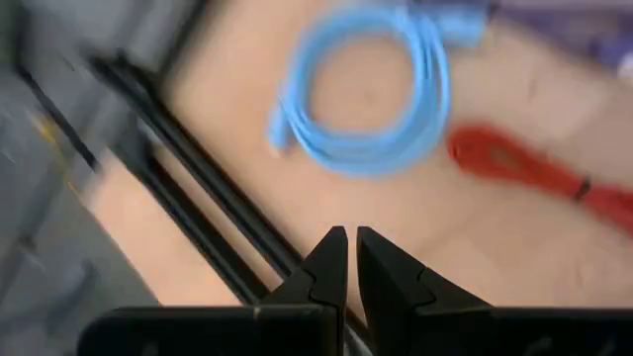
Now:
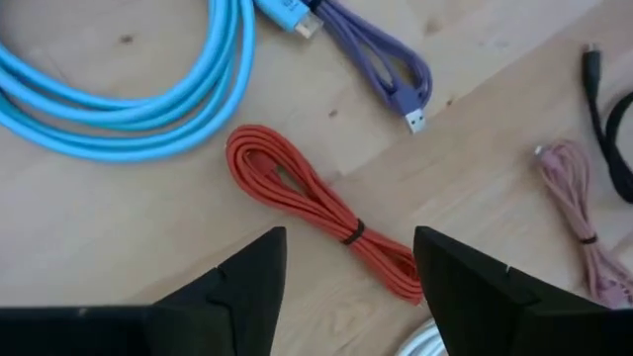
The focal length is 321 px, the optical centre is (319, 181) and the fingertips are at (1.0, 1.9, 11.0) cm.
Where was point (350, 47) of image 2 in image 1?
[535, 34]
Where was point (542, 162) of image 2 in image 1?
out of view
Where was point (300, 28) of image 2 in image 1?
[481, 42]
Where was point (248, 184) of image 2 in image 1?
[470, 168]
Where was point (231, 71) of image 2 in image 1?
[436, 96]
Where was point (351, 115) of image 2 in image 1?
[551, 87]
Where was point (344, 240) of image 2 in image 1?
[574, 196]
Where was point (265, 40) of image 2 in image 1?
[456, 62]
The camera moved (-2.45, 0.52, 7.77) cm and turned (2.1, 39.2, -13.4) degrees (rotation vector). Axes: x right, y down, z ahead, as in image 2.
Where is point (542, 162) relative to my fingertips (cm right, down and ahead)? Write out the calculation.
Same point in image 1: out of view, so can't triangulate
Depth by eye ≈ 23.3 cm
Right of the camera ≈ 16.4 cm
Down from the camera ≈ -1.4 cm
From the fingertips = (right, down, depth) - fingertips = (16.4, -1.4, 23.3) - (1.0, 1.9, 11.0) = (15.4, -3.3, 12.3) cm
Between the fingers? no
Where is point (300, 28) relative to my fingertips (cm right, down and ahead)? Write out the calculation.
Same point in image 1: (481, 42)
Lens distortion: small
Corrected for the turn = (481, 42) rotated by (-2.1, -39.2, 13.4) degrees = (273, 82)
Disparity in y = 82 - 28 = 54 px
Pixels from centre = 82 - 181 = -99 px
Depth = (focal length × move down - pixels from centre × move ahead) / disparity = (321 × 0.52 - (-99) × 7.77) / 54 = (166.92 - (-769.23)) / 54 = 936.15 / 54 = 17.3 cm
Right of the camera = (x - centre x) × depth / focal length = (300 - 319) × 17.3 / 321 = -1.0 cm
Down from the camera = (y - centre y) × depth / focal length = (28 - 181) × 17.3 / 321 = -8.2 cm
From the fingertips = (right, down, depth) - fingertips = (-1.0, -8.2, 17.3) - (1.0, 1.9, 11.0) = (-2.0, -10.1, 6.3) cm
Between the fingers? no
